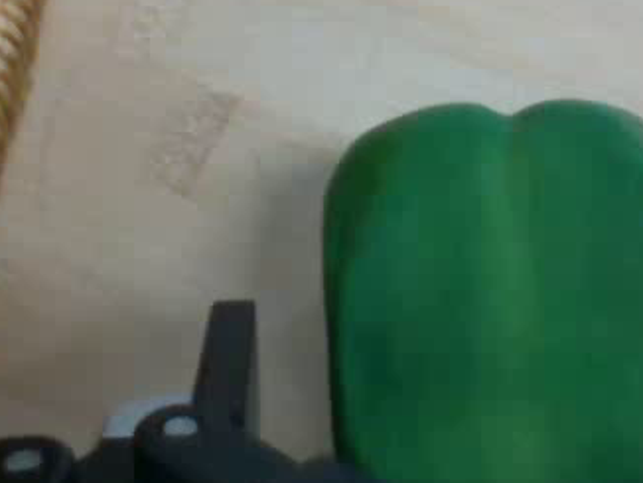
[request] Camera-to-green bell pepper at x=531, y=294 range in cm?
[reply] about 17.5cm
[request] Camera-to-spot at pixel x=352, y=418 range in cm?
[reply] about 17.3cm
[request] Camera-to-spot at pixel x=375, y=211 range in cm?
[reply] about 18.4cm
[request] Camera-to-spot at pixel x=83, y=178 range in cm?
[reply] about 23.5cm
[request] Camera-to-spot at pixel x=468, y=56 range in cm?
[reply] about 24.3cm
[request] Camera-to-spot at pixel x=30, y=296 range in cm?
[reply] about 22.7cm
[request] The spot at pixel x=569, y=56: less than 16cm from camera? Return a boolean.
[reply] false
[request] Tell me how far into the scene the spot at pixel x=184, y=42 sits, measured from the camera. Report lengths in cm.
[reply] about 24.4cm
